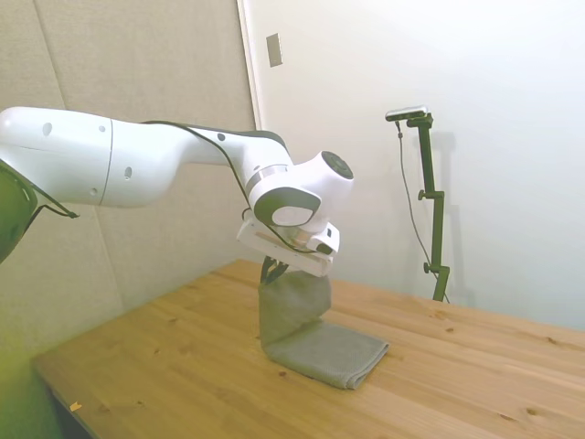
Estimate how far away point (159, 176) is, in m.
0.442
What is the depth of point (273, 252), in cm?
72.6
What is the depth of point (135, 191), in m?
0.429
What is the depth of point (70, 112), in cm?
40.1
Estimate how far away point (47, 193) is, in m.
0.385
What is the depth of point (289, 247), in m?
0.714
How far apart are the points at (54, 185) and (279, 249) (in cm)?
41.7
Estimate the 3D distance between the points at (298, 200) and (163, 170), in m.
0.204
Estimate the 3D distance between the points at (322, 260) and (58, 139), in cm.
48.8
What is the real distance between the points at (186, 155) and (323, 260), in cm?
33.2
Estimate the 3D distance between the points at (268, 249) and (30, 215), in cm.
43.0
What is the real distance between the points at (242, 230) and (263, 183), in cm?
18.0
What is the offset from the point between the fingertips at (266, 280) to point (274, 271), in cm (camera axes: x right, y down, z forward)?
2.1, -2.7, -4.0
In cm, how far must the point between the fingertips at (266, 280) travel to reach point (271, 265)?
6.4
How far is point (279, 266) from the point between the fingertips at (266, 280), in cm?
7.1
